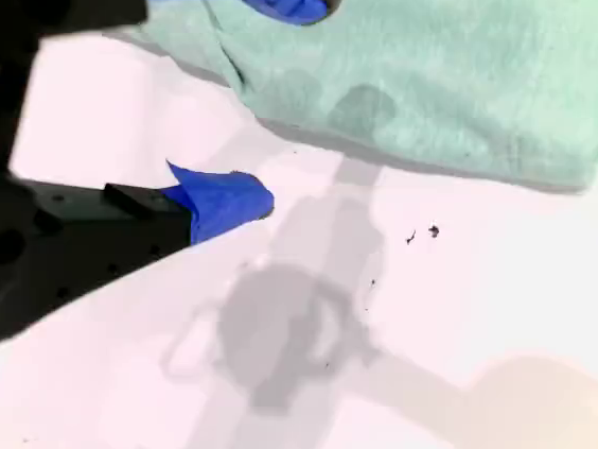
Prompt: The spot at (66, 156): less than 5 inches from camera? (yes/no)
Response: No.

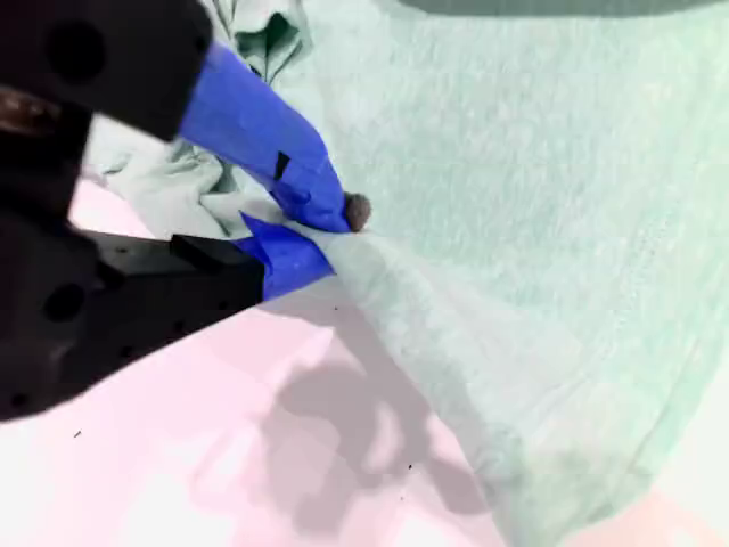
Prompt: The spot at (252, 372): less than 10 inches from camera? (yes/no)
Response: Yes.

